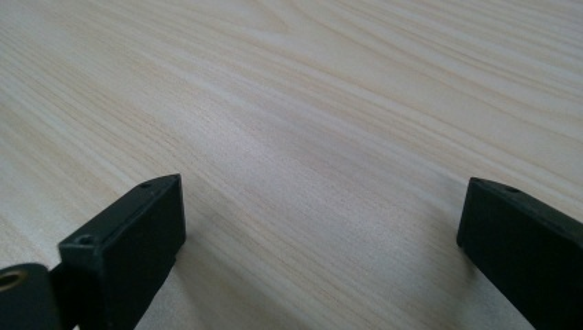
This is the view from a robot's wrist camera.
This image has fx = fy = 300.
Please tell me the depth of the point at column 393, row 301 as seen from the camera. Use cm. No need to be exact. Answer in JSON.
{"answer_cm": 9}

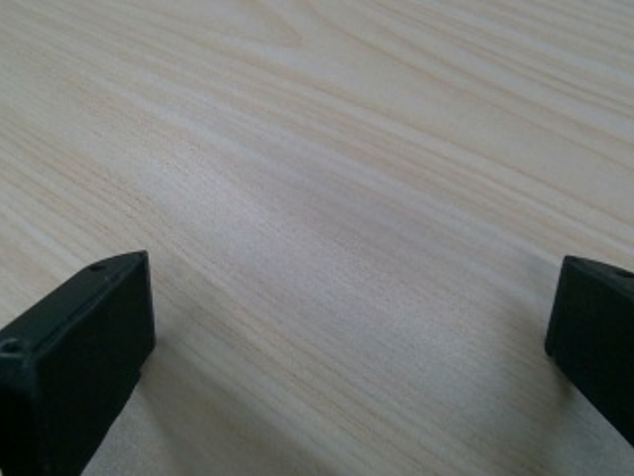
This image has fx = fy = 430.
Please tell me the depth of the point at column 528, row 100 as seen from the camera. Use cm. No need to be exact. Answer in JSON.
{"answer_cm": 14}

